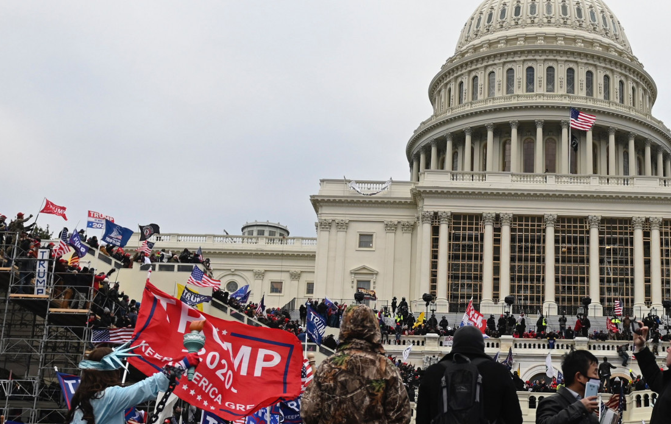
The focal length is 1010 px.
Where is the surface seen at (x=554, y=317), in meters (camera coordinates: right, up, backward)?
(11.86, -5.73, -53.54)

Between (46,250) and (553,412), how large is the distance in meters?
24.1

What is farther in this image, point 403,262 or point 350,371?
point 403,262

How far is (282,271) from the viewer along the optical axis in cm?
6794

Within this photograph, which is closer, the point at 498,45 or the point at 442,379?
the point at 442,379

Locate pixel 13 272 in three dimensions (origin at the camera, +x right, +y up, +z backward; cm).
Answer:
(-887, -171, -2983)

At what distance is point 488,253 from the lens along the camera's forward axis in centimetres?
5759

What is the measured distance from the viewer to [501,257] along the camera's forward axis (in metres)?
57.6

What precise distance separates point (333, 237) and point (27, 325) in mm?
30396

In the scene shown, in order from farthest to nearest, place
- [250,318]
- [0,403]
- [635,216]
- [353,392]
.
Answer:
[635,216] > [250,318] > [0,403] > [353,392]

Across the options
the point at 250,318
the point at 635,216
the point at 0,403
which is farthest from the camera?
the point at 635,216

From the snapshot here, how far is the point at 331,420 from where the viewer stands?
7.55 meters

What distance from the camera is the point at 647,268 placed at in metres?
56.6

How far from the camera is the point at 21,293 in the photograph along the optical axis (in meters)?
30.4

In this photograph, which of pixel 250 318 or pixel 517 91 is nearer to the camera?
pixel 250 318

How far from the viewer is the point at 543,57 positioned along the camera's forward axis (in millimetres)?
76160

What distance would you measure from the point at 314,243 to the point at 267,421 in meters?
53.3

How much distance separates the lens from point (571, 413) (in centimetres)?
741

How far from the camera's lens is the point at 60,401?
97.0 ft

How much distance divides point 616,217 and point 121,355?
52.6 m

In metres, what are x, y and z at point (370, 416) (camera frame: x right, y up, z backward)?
(0.27, -1.52, -7.50)

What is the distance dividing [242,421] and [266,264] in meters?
55.6

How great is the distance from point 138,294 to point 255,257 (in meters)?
24.6
